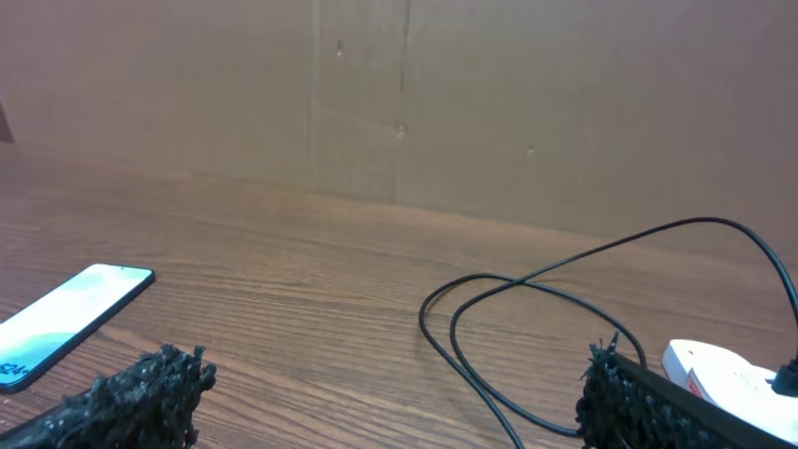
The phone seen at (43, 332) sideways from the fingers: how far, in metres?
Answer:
Left 0.302 m.
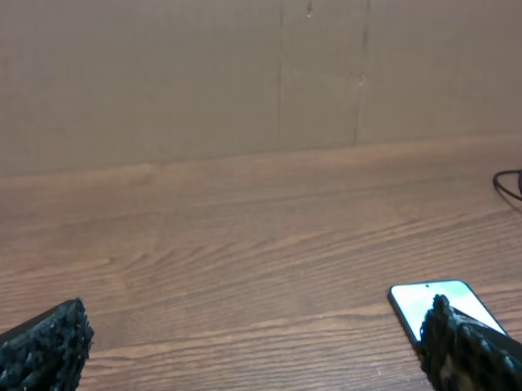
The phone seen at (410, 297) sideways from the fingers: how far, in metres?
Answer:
Right 0.134 m.
